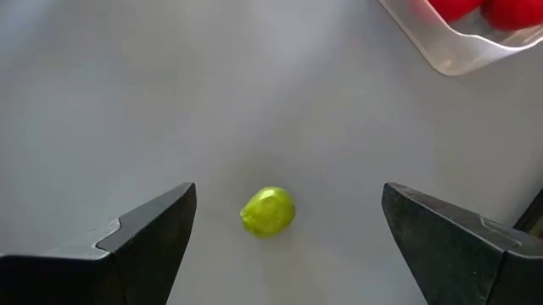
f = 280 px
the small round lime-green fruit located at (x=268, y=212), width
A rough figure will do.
approx. 2 in
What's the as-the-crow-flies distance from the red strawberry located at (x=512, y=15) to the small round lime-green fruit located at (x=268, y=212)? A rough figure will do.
approx. 11 in
